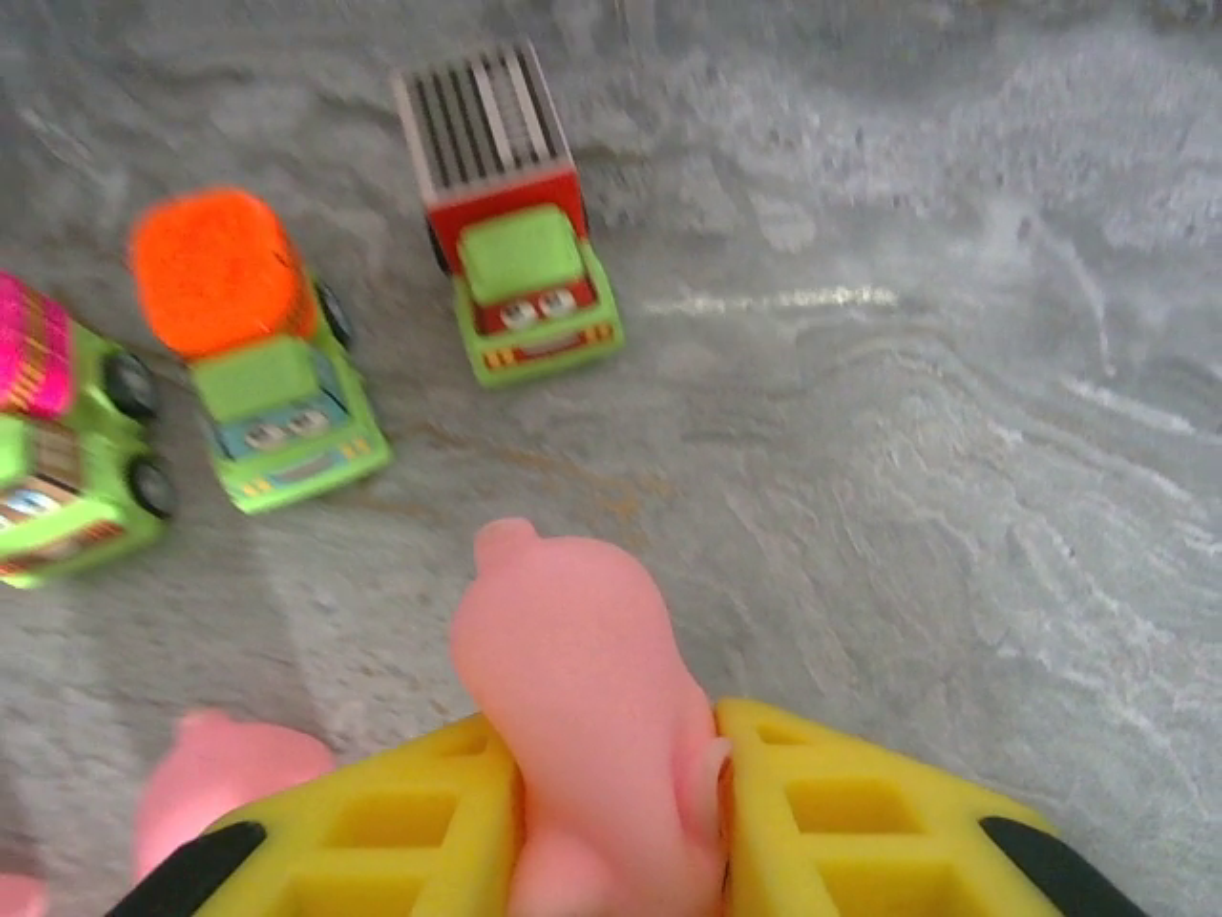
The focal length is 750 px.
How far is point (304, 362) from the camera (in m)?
0.125
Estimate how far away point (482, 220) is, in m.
0.127
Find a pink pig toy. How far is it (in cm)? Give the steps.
Pixel: (562, 639)
Endpoints: (505, 740), (706, 697)
Size in pixels = sqrt((706 - 505)^2 + (740 - 697)^2) = 206 px
Actual size ≈ 2.2 cm
Distance = focal length * actual size / size in pixels = 750 * 2.2 / 206 = 8.0 cm
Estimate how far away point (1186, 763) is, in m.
0.125
